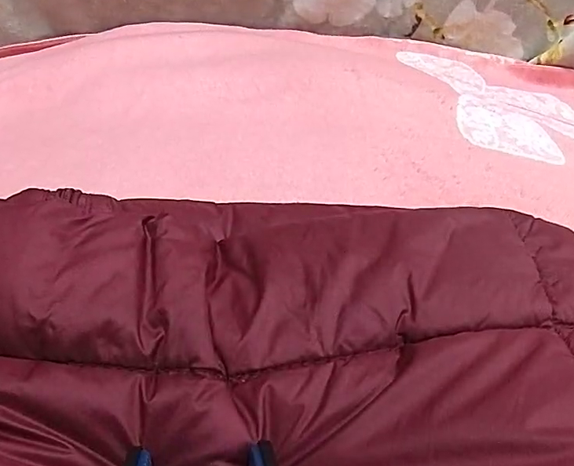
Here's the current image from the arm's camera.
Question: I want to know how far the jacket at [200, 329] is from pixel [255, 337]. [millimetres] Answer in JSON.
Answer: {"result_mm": 15}

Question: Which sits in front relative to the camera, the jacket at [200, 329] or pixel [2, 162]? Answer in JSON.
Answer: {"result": "jacket at [200, 329]"}

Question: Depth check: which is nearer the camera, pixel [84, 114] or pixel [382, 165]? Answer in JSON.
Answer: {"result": "pixel [382, 165]"}

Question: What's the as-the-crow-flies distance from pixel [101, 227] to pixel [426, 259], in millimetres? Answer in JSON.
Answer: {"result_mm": 105}

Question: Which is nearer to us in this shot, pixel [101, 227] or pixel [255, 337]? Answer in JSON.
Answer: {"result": "pixel [255, 337]"}

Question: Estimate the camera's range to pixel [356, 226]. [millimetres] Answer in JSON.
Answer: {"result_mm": 161}

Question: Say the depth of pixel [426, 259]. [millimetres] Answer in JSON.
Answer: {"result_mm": 150}

